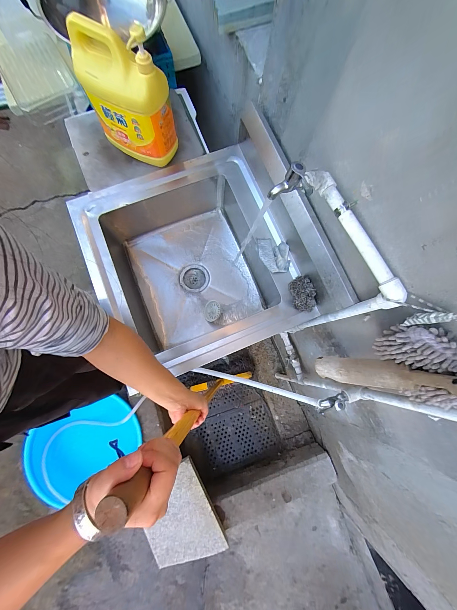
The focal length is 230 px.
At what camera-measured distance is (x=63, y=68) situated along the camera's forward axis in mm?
724

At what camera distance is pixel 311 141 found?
0.55m

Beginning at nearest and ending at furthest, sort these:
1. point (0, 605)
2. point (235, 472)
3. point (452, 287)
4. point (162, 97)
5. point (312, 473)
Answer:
point (0, 605), point (452, 287), point (162, 97), point (312, 473), point (235, 472)

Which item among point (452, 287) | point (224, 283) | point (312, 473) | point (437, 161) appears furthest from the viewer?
point (312, 473)

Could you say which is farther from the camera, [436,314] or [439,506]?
[439,506]

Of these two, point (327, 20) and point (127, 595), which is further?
point (127, 595)

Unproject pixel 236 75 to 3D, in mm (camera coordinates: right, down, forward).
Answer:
(24, -698, 709)

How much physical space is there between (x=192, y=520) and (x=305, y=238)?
4.148 feet

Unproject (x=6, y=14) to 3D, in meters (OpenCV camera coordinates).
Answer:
(-0.669, -0.874, 0.685)

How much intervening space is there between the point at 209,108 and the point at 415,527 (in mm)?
1530

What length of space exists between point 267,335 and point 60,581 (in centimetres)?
166.8

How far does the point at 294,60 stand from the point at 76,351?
2.291ft

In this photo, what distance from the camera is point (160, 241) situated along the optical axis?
85.0 cm

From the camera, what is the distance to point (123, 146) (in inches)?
26.23

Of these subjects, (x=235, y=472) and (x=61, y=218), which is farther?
(x=61, y=218)

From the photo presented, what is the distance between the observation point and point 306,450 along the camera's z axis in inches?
48.22

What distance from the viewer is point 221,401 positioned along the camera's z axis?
52.16 inches

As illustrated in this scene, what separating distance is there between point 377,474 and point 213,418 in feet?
2.66

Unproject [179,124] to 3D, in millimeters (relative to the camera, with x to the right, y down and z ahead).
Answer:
(-156, -568, 727)

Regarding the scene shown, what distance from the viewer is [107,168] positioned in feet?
2.31

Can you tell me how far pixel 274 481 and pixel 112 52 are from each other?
1.57 metres

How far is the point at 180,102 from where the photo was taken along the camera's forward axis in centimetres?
73.7

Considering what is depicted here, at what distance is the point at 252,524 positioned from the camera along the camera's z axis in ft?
3.96
